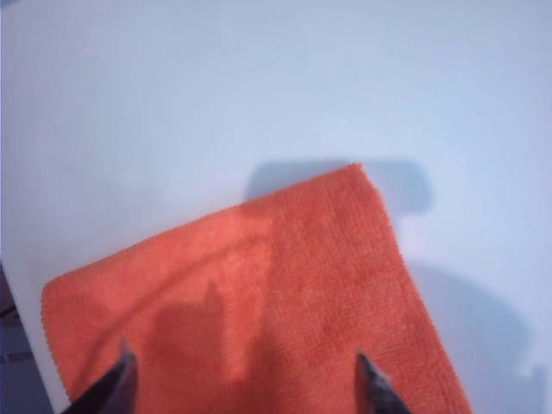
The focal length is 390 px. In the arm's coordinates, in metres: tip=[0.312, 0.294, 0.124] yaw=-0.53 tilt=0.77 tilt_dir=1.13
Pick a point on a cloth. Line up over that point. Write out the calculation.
Cloth: pixel (259, 285)
Spot straight below the gripper: (276, 330)
Error right in the picture ~ -0.008 m
Error up in the picture ~ 0.018 m
Picture right, in the arm's axes = (cos(yaw), sin(yaw)) = (cos(-0.53), sin(-0.53)) = (0.863, -0.506)
Picture up, in the arm's axes = (-sin(yaw), cos(yaw)) = (0.506, 0.863)
Move = error right * picture right + error up * picture up = -0.008 * (0.863, -0.506) + 0.018 * (0.506, 0.863) = (0.002, 0.020) m
Goal = tip + move = (0.312, 0.294) + (0.002, 0.020) = (0.314, 0.314) m
Distance to move = sqrt(0.002**2 + 0.020**2) = 0.02010 m
Lined up before the move (within 0.02 m)? 0.02010 >= 0.02, so no
